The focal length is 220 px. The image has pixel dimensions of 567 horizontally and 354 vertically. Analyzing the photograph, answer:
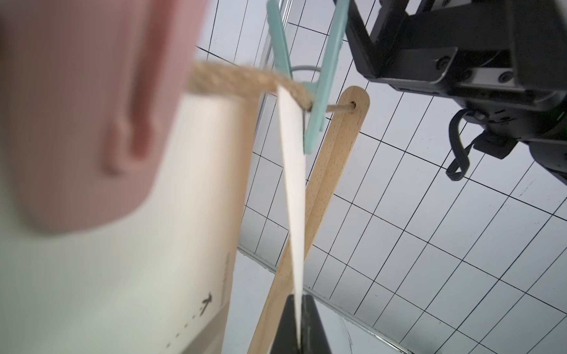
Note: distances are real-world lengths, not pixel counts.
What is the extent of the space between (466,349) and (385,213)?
37.8 centimetres

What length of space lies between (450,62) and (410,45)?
0.039 metres

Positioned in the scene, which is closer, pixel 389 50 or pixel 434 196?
pixel 389 50

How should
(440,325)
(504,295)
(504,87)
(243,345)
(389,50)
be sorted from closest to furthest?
(504,87)
(389,50)
(243,345)
(504,295)
(440,325)

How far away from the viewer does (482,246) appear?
0.448 metres

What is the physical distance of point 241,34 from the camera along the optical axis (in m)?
0.461

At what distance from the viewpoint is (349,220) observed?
1.816 ft

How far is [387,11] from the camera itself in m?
0.147

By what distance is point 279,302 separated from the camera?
0.266 m

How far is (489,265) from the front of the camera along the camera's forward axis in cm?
44.9

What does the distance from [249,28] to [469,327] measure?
2.703 ft

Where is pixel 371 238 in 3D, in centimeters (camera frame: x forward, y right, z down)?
(54.0, 22.7, 14.7)

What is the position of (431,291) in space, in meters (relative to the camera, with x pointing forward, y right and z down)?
(0.508, 0.364, 0.265)

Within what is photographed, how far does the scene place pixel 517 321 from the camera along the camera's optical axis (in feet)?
1.472

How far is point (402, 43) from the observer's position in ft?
0.507

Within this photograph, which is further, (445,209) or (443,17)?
(445,209)

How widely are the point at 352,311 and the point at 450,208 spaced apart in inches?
14.59
